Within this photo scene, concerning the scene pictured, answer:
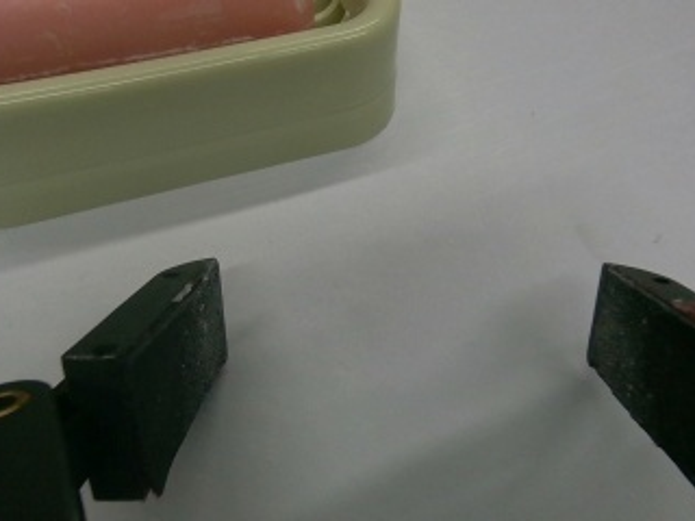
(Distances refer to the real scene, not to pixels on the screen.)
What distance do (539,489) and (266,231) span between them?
8.2 centimetres

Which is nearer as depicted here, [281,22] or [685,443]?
[685,443]

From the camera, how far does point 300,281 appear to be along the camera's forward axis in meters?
0.111

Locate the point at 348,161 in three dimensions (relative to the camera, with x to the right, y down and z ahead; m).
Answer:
(0.000, -0.027, 0.129)

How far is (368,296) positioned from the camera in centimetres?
11.0

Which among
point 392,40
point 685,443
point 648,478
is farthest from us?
point 392,40

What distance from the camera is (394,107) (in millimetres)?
138

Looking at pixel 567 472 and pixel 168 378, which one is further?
pixel 567 472

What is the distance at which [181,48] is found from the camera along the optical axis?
4.05 inches

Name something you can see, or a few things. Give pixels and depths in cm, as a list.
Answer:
- bar (105, 33): 9.7 cm

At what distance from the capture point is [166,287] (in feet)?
0.259

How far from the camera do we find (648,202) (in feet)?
0.410

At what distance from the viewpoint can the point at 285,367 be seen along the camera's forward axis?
101mm

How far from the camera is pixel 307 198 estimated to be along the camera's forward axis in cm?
12.3

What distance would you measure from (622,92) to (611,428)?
106 millimetres

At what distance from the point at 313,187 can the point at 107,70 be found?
0.052 metres

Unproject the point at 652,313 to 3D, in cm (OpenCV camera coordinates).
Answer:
(4.8, 0.8, 7.3)
